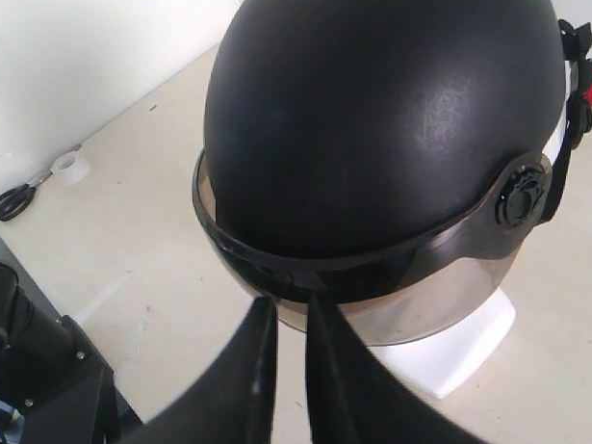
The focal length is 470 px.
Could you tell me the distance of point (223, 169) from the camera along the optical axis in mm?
269

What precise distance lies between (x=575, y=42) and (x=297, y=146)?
0.199 meters

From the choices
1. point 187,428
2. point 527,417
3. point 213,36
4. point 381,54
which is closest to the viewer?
point 187,428

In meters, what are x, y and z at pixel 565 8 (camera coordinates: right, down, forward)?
(0.358, -0.284, 0.625)

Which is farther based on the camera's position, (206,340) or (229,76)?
(206,340)

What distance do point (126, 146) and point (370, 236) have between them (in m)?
0.802

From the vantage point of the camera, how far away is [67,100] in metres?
0.929

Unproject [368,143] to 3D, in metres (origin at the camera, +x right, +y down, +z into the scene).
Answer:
(0.034, -0.037, 0.224)

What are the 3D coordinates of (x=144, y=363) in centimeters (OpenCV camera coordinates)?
(-18.5, 17.3, 59.2)

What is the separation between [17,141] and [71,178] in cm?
12.2

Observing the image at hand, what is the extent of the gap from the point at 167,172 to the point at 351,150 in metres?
0.662

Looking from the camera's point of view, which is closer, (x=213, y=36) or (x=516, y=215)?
(x=516, y=215)

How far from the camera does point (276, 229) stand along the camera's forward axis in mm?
253

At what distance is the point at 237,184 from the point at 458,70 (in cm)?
12.7

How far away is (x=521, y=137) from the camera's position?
23.4 cm

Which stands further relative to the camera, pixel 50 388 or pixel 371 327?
pixel 50 388

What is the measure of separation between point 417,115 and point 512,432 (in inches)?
14.06

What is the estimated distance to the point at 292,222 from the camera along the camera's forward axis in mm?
247

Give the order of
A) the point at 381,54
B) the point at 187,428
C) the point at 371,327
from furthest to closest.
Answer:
the point at 371,327
the point at 381,54
the point at 187,428

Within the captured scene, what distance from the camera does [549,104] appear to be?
241 millimetres

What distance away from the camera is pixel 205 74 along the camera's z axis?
1.039 metres

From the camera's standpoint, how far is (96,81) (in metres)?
0.954

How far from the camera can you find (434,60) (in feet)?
0.715
